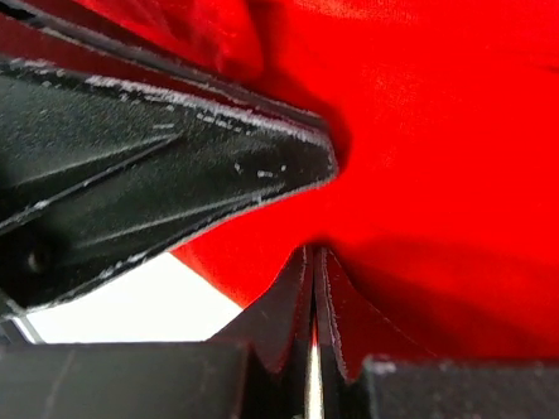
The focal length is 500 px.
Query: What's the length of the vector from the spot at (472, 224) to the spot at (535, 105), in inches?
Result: roughly 1.1in
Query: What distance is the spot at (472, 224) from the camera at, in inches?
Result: roughly 4.0in
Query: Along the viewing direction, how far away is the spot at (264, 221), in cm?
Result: roughly 15.5cm
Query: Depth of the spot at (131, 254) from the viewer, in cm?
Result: roughly 12.1cm
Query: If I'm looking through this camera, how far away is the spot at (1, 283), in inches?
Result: roughly 4.5in
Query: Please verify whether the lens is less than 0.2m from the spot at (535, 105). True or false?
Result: true
